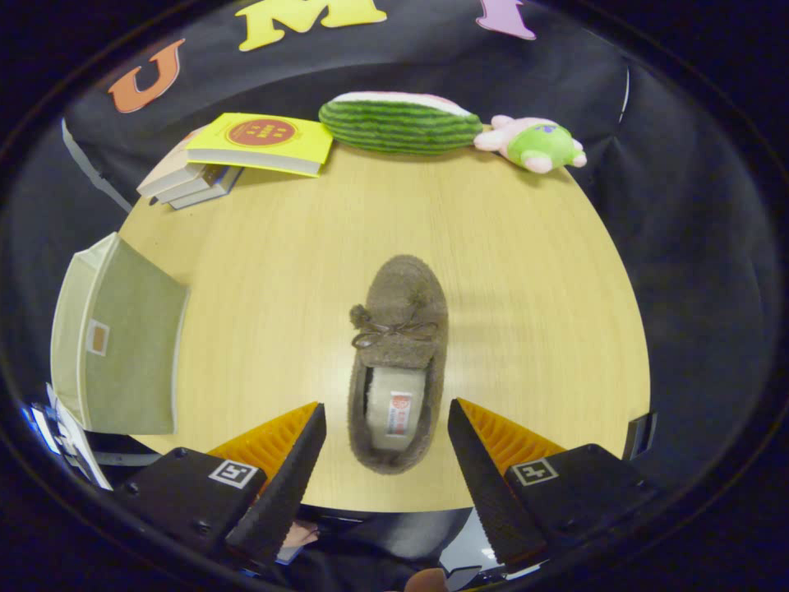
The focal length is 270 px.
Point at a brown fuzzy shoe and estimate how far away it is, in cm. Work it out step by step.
Pixel: (400, 319)
Opposite edges: (354, 363), (444, 365)
Apparent size = √((444 - 354)² + (365 - 363)²) = 90 px
True size ≈ 7.2 cm
Depth = focal length · true size / apparent size = 270 · 7.2 / 90 = 21.6 cm
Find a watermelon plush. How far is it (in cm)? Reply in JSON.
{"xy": [386, 122], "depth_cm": 32.4}
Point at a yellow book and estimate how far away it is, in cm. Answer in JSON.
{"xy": [251, 141], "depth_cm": 35.1}
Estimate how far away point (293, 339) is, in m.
0.309
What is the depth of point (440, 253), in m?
0.346
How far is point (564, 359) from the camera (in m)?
0.277
